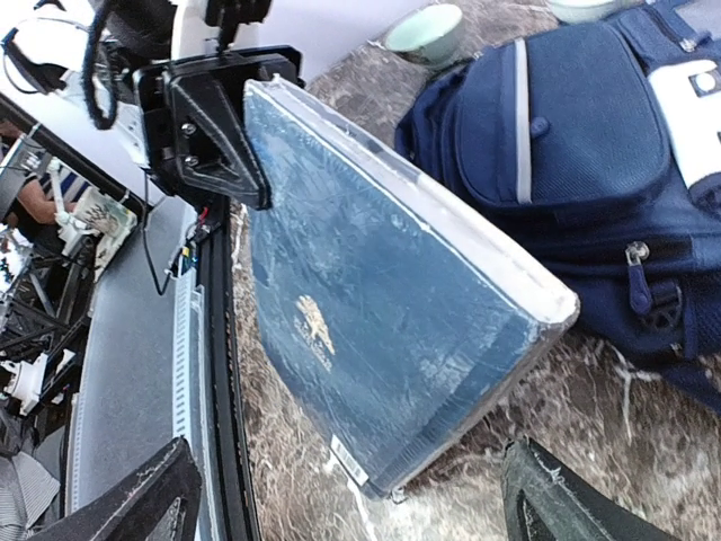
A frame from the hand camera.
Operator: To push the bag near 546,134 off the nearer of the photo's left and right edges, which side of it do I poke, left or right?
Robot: left
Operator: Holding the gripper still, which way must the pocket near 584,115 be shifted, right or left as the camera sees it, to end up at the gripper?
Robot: left
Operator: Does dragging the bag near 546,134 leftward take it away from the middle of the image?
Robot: no
